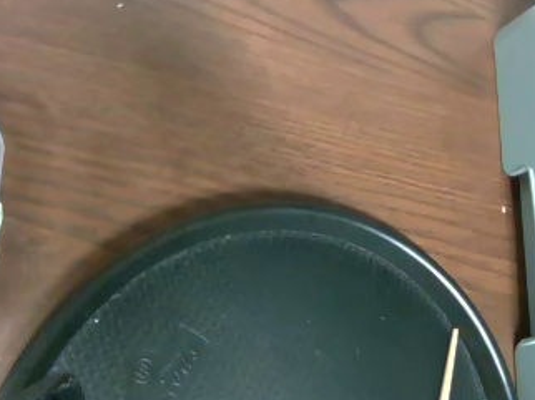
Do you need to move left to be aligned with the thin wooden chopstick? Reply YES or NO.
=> NO
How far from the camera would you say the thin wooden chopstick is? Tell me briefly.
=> Depth: 0.421m.
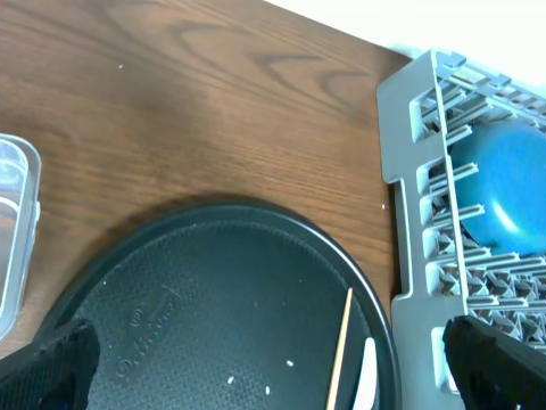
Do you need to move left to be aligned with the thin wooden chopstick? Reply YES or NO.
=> NO
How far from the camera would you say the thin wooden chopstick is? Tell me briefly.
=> Depth: 0.422m.
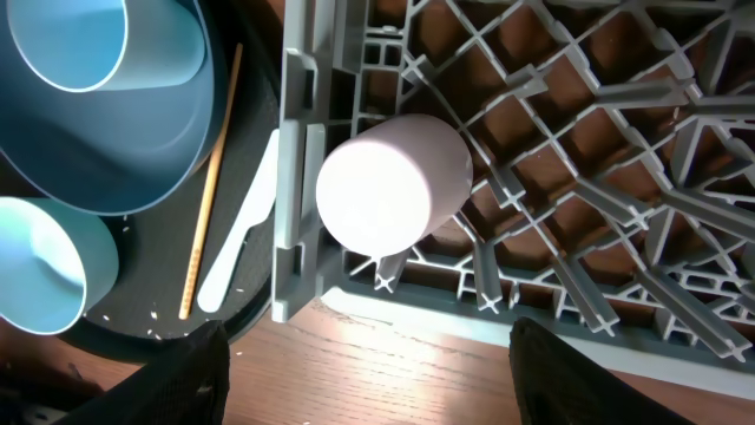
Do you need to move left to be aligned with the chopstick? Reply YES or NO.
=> YES
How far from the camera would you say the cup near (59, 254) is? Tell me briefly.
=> Depth: 0.359m.
